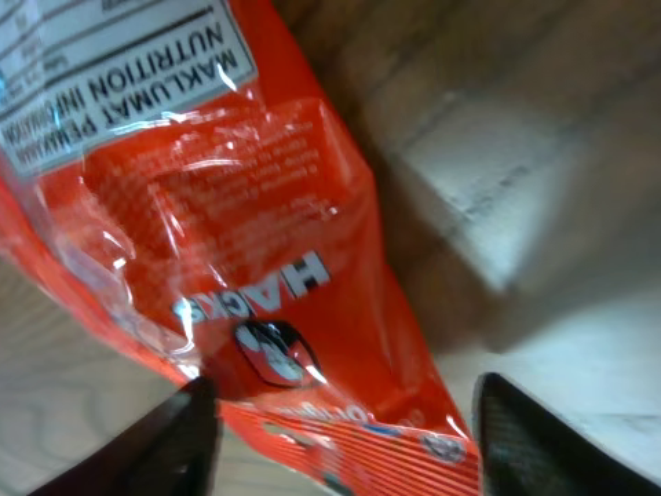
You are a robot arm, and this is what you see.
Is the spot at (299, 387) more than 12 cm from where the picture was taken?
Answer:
no
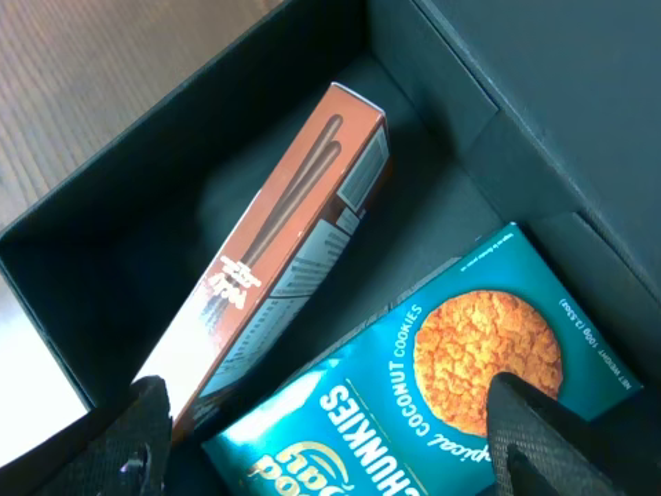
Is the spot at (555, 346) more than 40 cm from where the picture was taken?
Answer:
no
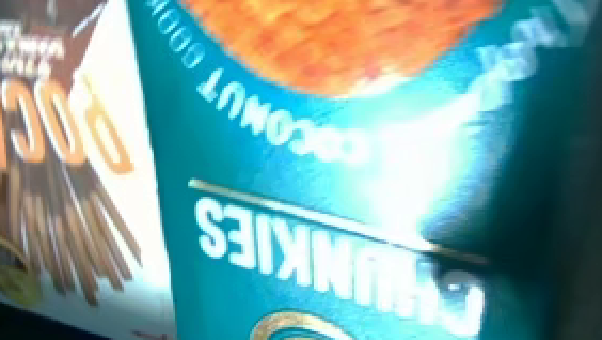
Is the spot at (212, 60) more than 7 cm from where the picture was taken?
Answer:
yes
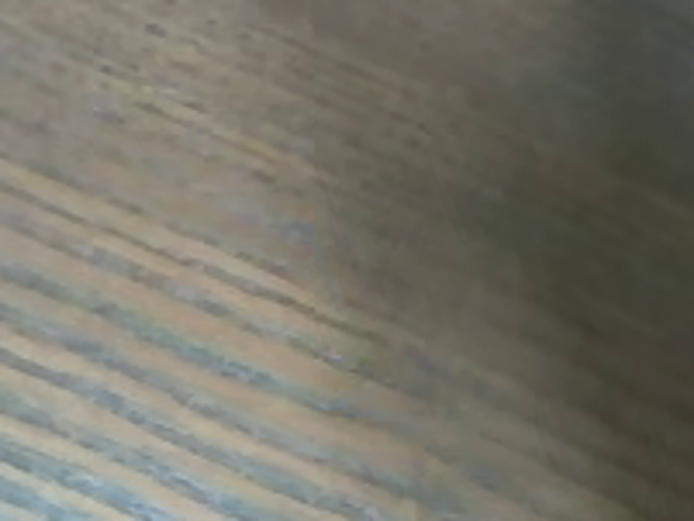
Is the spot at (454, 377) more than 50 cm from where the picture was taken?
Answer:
no
